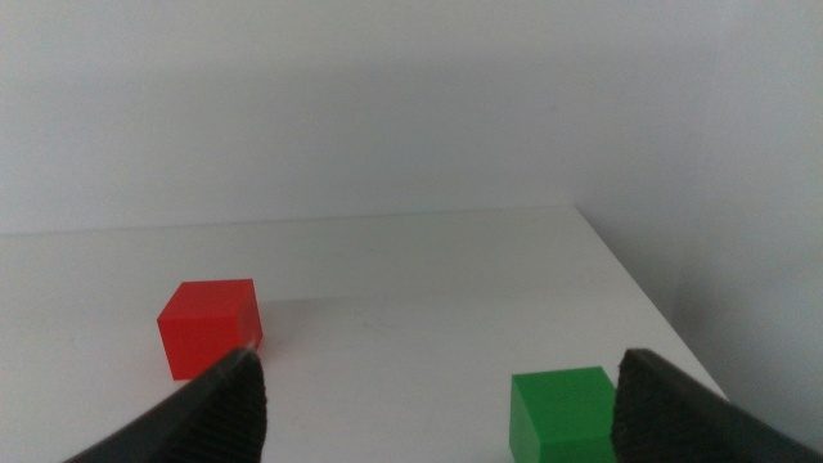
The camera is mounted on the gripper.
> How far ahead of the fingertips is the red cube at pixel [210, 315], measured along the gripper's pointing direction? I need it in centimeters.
23.8
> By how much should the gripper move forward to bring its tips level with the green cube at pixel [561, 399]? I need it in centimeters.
14.4
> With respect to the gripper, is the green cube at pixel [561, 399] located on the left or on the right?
right
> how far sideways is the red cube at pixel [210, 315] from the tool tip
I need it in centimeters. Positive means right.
-13.8
